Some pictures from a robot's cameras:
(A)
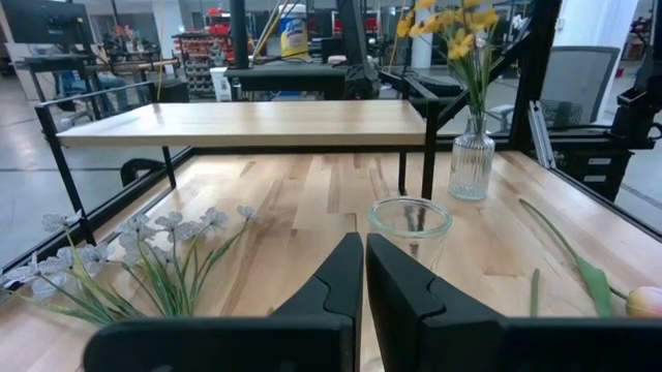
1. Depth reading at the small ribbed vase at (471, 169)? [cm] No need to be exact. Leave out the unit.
52
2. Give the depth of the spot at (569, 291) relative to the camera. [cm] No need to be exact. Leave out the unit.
35
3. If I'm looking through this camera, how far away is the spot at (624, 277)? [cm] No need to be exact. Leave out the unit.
36
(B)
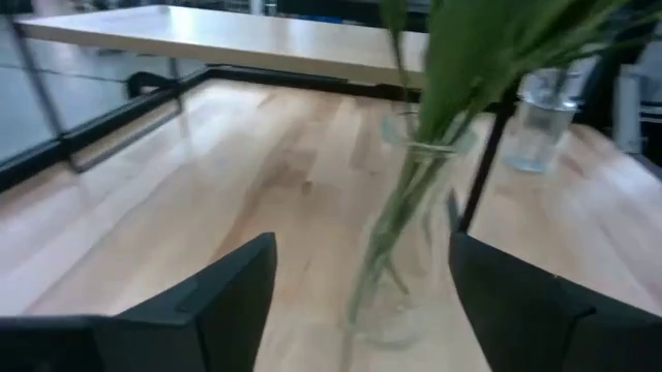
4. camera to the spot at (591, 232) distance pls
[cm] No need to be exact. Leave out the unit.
34
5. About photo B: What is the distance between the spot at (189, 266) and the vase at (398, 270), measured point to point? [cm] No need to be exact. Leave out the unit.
17
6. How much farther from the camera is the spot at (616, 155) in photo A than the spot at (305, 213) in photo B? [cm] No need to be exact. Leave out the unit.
41
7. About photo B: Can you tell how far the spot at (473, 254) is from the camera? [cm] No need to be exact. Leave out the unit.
9
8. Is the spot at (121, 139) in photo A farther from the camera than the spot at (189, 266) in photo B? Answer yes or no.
Yes.
